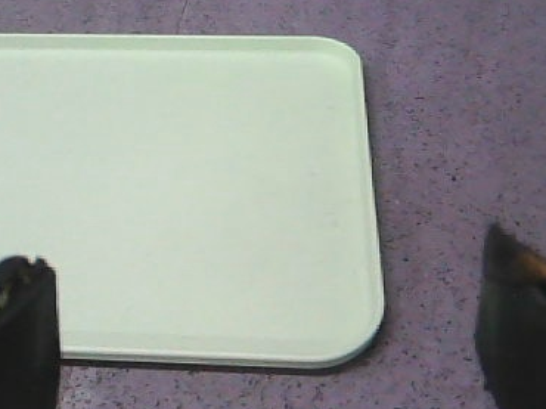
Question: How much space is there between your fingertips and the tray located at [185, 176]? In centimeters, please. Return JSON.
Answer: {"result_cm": 31.0}

